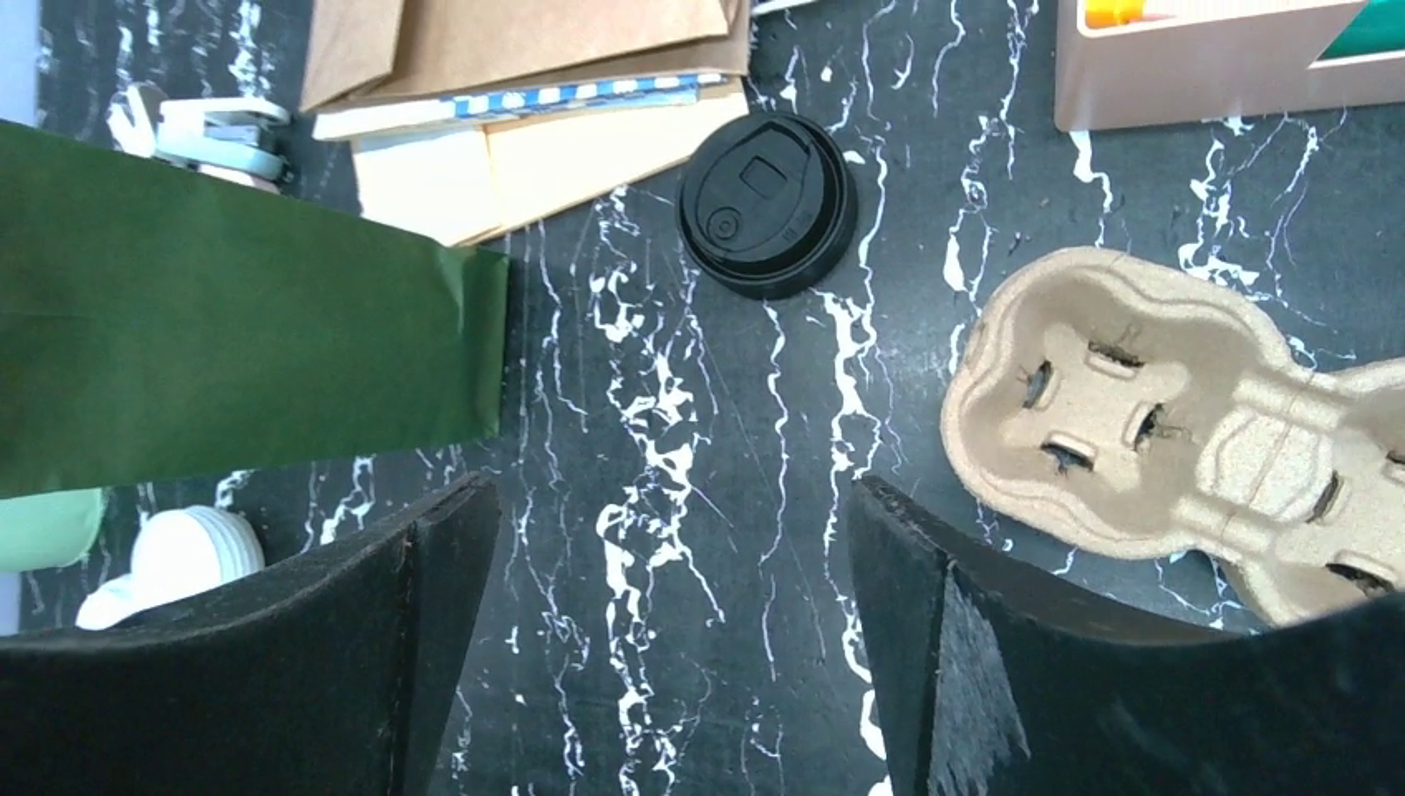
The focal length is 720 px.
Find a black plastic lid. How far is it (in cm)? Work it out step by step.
Location: (767, 208)
Endpoints: (725, 124), (807, 287)
Span in the image = sqrt((807 - 725)**2 + (287 - 124)**2) = 182 px
Actual span ~ 8.8 cm
Depth = focal length * actual span / span in the image = 720 * 8.8 / 182 = 34.8 cm
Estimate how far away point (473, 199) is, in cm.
44.1
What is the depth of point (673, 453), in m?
0.40
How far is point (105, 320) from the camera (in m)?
0.23
